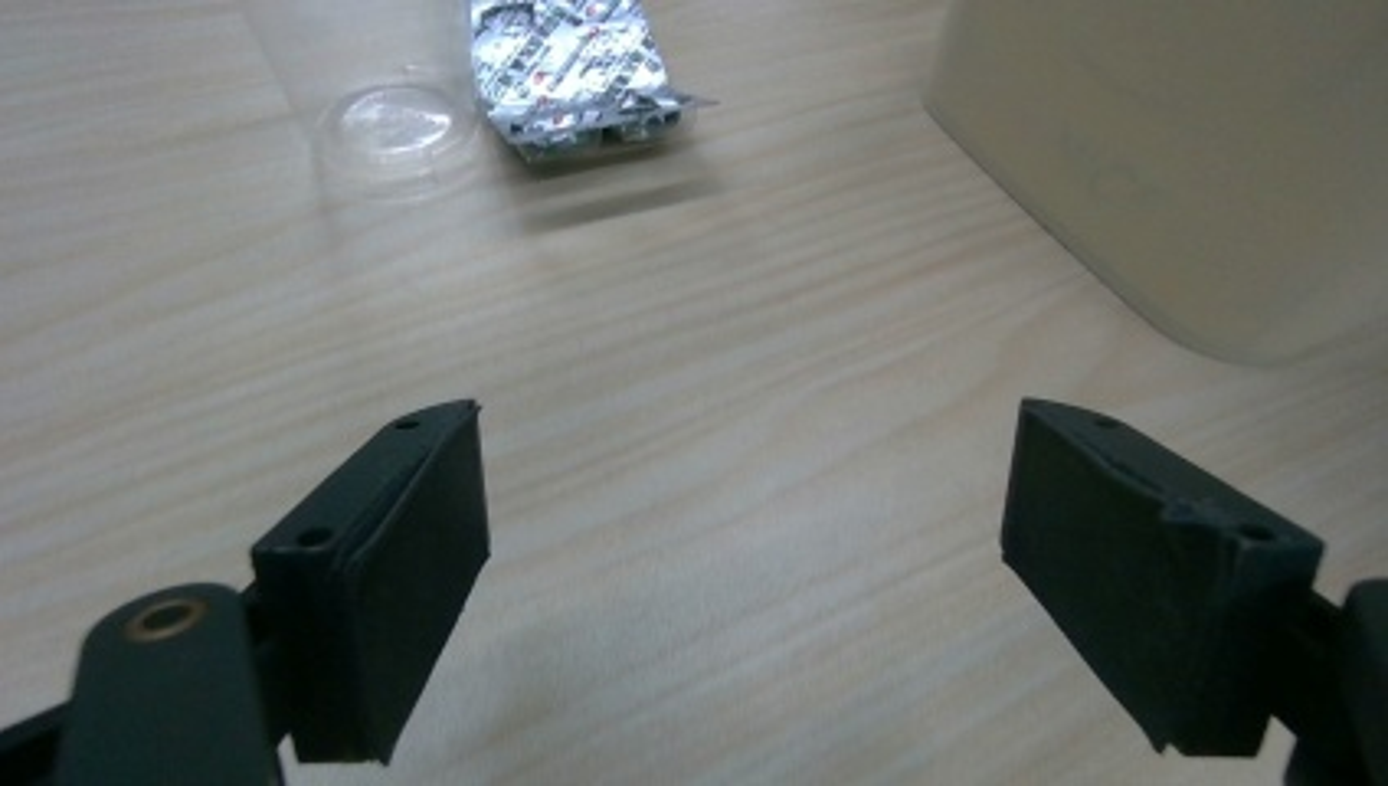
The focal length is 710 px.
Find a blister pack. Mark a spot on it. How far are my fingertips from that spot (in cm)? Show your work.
Where the fingertips would meet: pixel (758, 434), depth: about 11.2 cm
Blister pack: pixel (574, 80), depth: about 20.6 cm
Forward = object depth - fingertip depth = 20.6 - 11.2 = 9.4 cm
Right of the fingertips: about -4.4 cm
Down from the fingertips: about -9.7 cm
Total distance = sqrt(forward^2 + right^2 + down^2) = sqrt(9.4^2 + (-4.4)^2 + (-9.7)^2) = 14.2 cm
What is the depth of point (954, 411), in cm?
16.6
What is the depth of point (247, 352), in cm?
16.0
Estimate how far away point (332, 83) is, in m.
0.174
